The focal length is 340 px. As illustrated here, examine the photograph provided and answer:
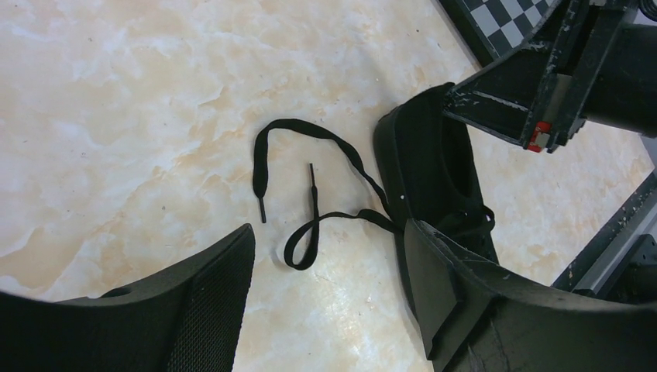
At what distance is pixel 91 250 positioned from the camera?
0.650ft

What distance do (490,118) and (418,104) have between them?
0.190 ft

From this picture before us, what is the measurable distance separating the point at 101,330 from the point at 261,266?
7.60 inches

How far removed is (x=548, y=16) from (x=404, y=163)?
0.440ft

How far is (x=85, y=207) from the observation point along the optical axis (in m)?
0.202

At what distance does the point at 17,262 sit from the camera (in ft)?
0.599

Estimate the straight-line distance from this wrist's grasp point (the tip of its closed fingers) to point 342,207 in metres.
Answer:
0.132

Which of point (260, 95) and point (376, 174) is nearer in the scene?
point (260, 95)

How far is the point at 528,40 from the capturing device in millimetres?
212

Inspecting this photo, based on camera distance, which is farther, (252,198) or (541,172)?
(541,172)

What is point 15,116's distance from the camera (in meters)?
0.197

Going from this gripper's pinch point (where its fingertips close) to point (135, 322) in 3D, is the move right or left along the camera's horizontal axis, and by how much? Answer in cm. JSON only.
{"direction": "left", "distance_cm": 3.4}

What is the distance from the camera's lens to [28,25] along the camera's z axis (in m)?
0.210

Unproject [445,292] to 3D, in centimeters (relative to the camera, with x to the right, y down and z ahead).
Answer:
(3.4, 3.3, 10.3)

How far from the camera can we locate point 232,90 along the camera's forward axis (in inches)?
10.27

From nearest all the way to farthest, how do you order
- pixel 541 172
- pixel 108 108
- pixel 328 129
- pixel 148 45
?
pixel 108 108, pixel 148 45, pixel 328 129, pixel 541 172

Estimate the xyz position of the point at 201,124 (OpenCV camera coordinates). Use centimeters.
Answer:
(-9.7, -4.5, 24.4)

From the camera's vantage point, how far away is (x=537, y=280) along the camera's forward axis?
37.1cm

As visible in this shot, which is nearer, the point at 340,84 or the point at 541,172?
the point at 340,84

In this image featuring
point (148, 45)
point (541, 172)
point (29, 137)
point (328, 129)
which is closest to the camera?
point (29, 137)

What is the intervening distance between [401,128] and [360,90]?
0.068 metres

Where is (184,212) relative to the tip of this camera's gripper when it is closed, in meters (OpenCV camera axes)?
(-0.101, -0.001, 0.077)

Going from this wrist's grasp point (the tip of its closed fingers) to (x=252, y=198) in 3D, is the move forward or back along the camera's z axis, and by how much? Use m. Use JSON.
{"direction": "forward", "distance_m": 0.100}

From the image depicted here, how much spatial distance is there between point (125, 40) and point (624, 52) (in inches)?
12.30

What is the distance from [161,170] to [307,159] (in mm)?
108

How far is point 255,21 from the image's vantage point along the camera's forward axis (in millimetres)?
284

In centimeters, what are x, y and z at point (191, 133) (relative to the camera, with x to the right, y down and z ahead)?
(-10.2, -3.8, 24.0)
